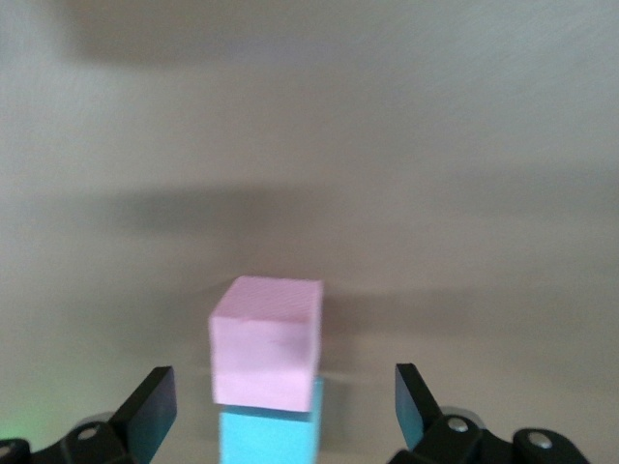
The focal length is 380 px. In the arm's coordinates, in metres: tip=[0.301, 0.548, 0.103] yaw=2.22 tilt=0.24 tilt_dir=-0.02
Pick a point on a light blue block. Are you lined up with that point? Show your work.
Light blue block: pixel (256, 435)
Going straight down, the gripper lands at: (305, 311)
Error right in the picture ≈ -0.030 m
Error up in the picture ≈ -0.083 m
Picture right, in the arm's axes = (cos(yaw), sin(yaw)) = (cos(2.22), sin(2.22)) = (-0.605, 0.797)
Picture up, in the arm's axes = (-sin(yaw), cos(yaw)) = (-0.797, -0.605)
Move = error right × picture right + error up × picture up = -0.030 × (-0.605, 0.797) + (-0.083) × (-0.797, -0.605) = (0.084, 0.026) m
Target = tip + move = (0.301, 0.548) + (0.084, 0.026) = (0.385, 0.574) m
Distance to move = √(0.084² + 0.026²) = 0.088 m
Lined up (within 0.02 m)? 0.088 ≥ 0.02, so no
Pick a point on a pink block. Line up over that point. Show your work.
Pink block: pixel (265, 321)
Going straight down, the gripper lands at: (305, 311)
Error right in the picture ≈ -0.021 m
Error up in the picture ≈ -0.001 m
Picture right, in the arm's axes = (cos(yaw), sin(yaw)) = (cos(2.22), sin(2.22)) = (-0.605, 0.797)
Picture up, in the arm's axes = (-sin(yaw), cos(yaw)) = (-0.797, -0.605)
Move = error right × picture right + error up × picture up = -0.021 × (-0.605, 0.797) + (-0.001) × (-0.797, -0.605) = (0.014, -0.016) m
Target = tip + move = (0.301, 0.548) + (0.014, -0.016) = (0.315, 0.532) m
Distance to move = √(0.014² + (-0.016)²) = 0.021 m
Lined up before the move (within 0.02 m)? 0.021 ≥ 0.02, so no
